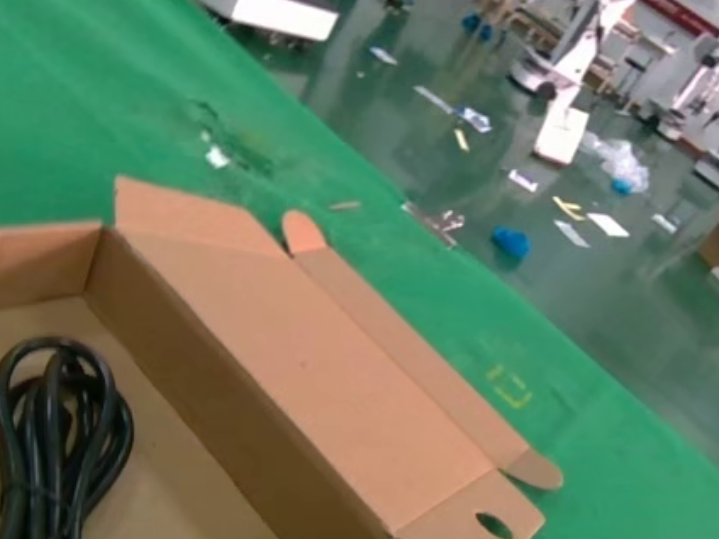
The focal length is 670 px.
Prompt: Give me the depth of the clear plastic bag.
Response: Maybe 197.6 inches.

